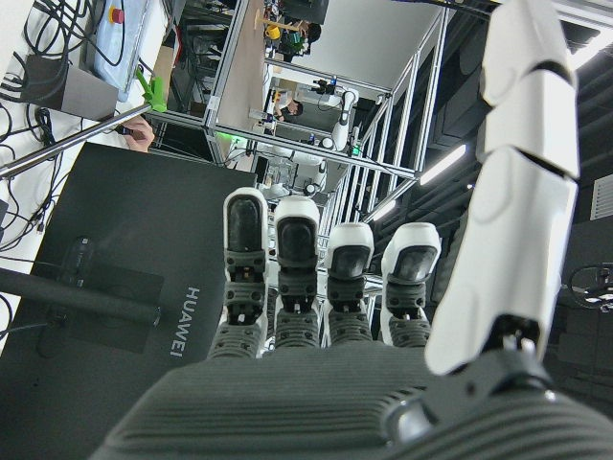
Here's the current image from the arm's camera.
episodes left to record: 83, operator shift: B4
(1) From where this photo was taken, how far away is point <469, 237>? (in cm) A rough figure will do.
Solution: 10 cm.
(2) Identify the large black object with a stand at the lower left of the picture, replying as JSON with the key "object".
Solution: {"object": "monitor"}
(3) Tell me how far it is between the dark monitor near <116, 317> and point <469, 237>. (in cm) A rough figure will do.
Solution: 62 cm.
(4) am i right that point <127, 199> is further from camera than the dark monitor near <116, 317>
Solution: Yep.
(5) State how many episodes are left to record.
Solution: 83 episodes
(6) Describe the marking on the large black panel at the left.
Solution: It has the word HUAWEI printed on it in light letters.
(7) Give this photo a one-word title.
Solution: Robotics
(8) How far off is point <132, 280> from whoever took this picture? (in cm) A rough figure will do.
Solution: 71 cm.
